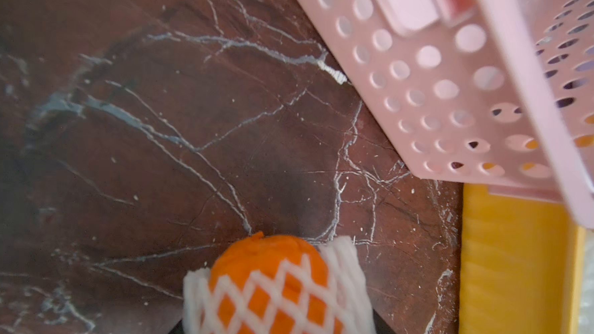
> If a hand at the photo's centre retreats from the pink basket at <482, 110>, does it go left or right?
left
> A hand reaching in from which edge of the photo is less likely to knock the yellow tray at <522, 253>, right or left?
left
